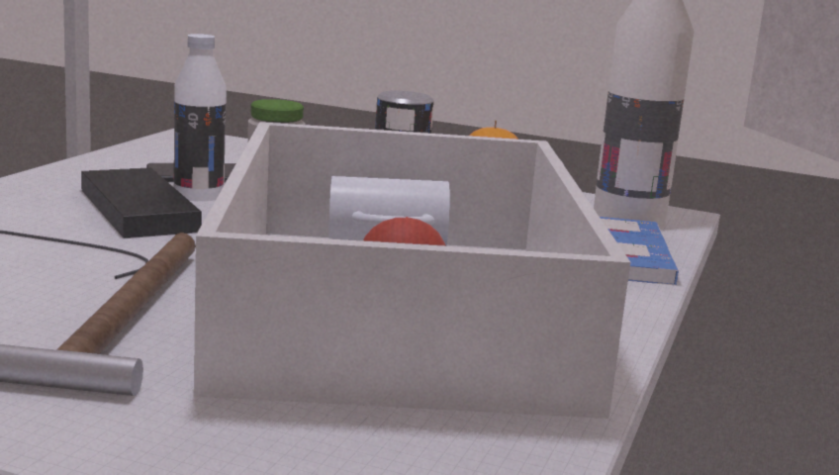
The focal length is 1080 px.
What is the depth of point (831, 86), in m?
5.70
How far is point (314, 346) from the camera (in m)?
0.76
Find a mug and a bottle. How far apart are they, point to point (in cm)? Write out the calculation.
Mug: pixel (384, 203), depth ~ 102.2 cm
Bottle: pixel (200, 123), depth ~ 122.2 cm
Gap across the image ~ 23.6 cm
Depth gap = 122.2 - 102.2 = 20.0 cm
Total distance = sqrt(gap across the image**2 + depth gap**2) = sqrt(23.6**2 + 20.0**2) = 30.9 cm
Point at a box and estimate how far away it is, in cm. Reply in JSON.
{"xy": [140, 203], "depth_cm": 113.7}
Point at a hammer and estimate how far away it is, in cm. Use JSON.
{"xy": [97, 334], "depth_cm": 80.6}
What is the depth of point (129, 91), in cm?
605.9
